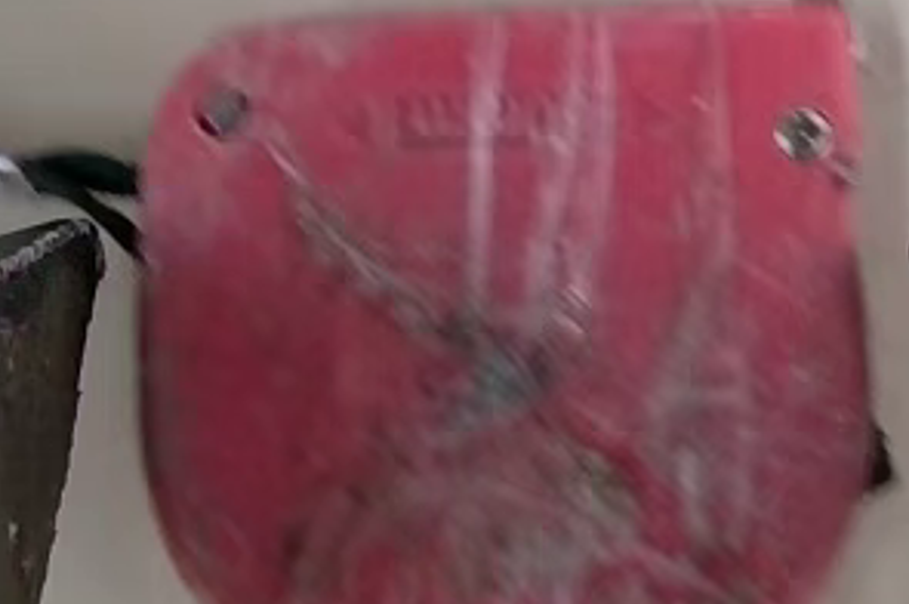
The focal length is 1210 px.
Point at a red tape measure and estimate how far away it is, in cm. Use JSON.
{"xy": [519, 399], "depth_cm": 8.9}
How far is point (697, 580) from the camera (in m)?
0.086
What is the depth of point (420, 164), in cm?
9.3
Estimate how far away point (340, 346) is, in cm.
9.1
